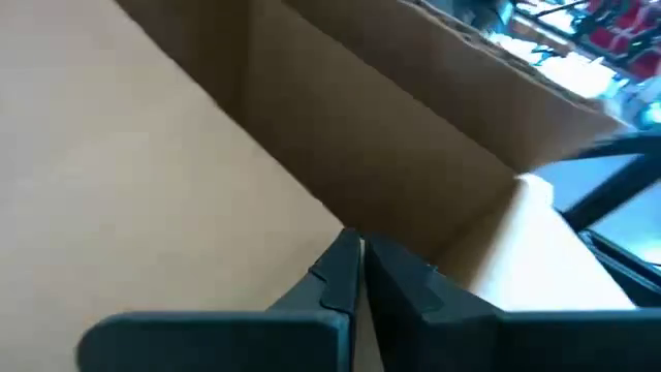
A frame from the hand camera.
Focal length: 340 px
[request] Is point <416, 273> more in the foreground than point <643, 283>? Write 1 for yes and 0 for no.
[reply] 1
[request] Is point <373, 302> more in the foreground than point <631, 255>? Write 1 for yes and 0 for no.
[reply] 1
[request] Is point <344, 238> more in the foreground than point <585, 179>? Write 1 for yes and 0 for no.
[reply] 1
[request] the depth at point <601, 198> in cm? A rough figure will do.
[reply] 52 cm.
